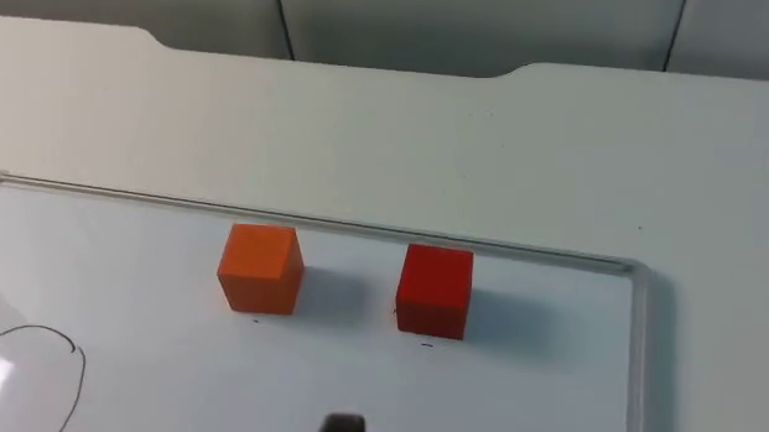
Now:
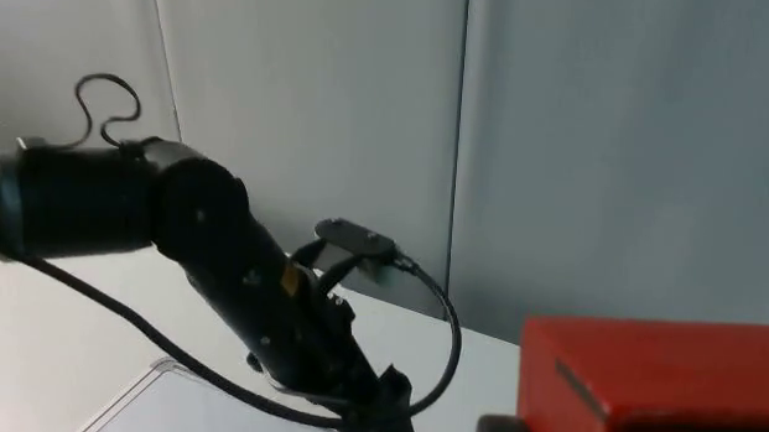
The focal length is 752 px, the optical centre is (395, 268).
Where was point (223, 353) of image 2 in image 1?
[54, 155]
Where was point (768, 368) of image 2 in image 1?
on the gripper
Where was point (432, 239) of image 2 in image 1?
out of view
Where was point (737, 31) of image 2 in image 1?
out of view
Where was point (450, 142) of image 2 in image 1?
out of view
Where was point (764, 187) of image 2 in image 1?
out of view
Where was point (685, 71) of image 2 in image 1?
out of view
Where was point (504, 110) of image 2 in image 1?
out of view
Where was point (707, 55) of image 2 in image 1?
out of view
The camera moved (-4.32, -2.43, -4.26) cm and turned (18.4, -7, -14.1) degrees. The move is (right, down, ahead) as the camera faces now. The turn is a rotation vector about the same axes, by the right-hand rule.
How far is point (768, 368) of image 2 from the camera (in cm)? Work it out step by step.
Same point in image 1: it moves with the camera, so can't triangulate
Estimated depth ≈ 9.1 cm
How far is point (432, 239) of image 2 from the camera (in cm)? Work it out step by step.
Same point in image 1: out of view, so can't triangulate
Estimated depth ≈ 88.7 cm
